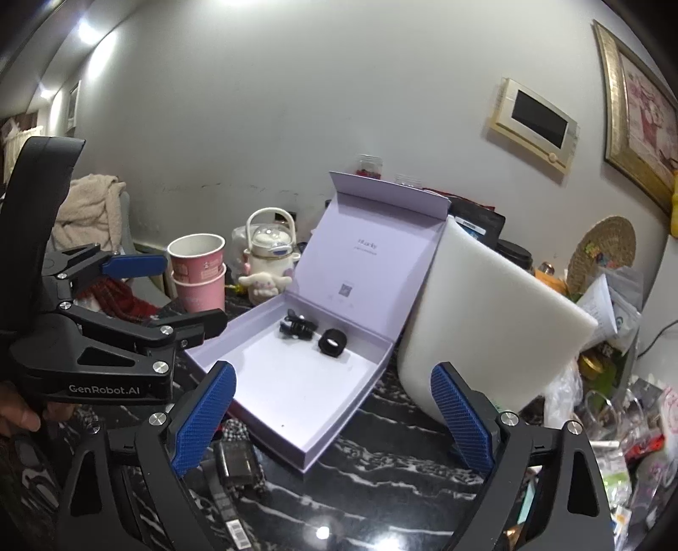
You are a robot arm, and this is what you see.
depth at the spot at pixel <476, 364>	27.2 cm
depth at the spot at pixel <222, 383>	9.8 cm
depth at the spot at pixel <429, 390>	33.2 cm
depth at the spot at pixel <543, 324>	19.2 cm
